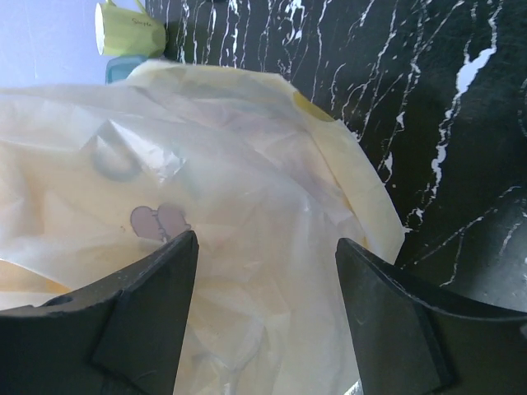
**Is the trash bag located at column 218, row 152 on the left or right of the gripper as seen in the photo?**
left

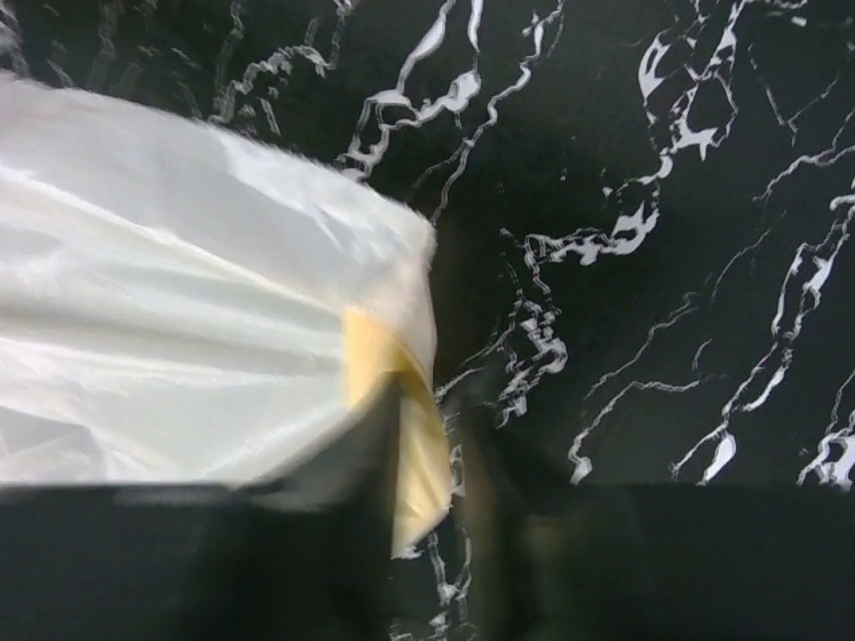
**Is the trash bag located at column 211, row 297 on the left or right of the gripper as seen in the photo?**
left

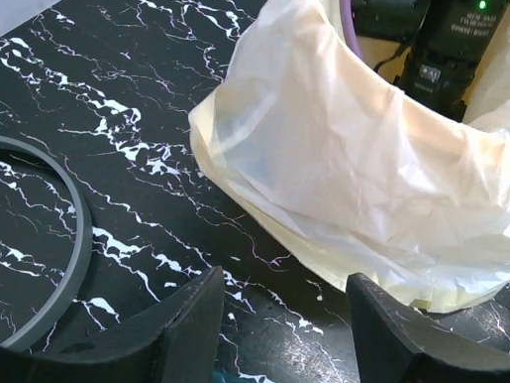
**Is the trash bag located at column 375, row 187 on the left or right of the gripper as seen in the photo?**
right

